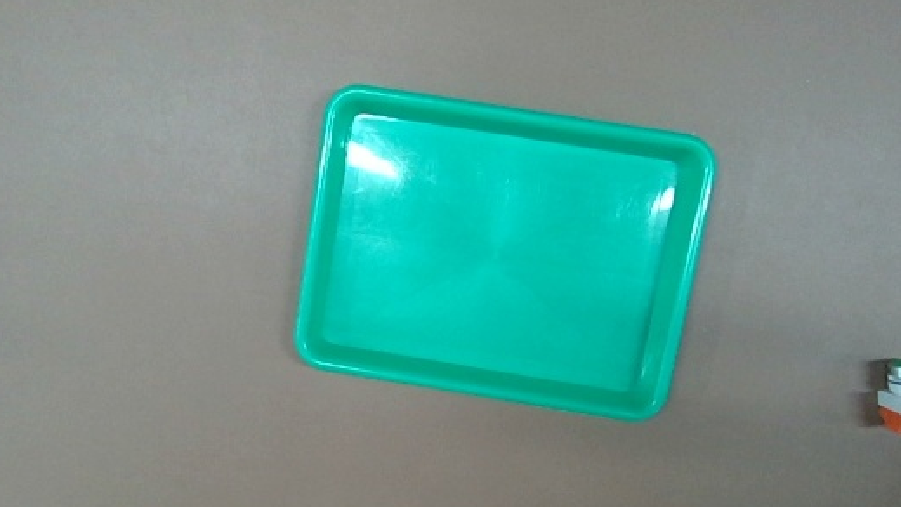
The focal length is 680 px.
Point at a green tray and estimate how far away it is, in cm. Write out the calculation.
Position in the image: (499, 249)
Endpoints: (312, 220), (693, 284)
Apparent size = √((693 - 312)² + (284 - 220)²) = 386 px
Physical size ≈ 34.0 cm
Depth = focal length · physical size / apparent size = 680 · 34.0 / 386 = 59.9 cm
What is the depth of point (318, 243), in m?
0.603
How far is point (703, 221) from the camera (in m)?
0.577
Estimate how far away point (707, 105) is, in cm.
58.5
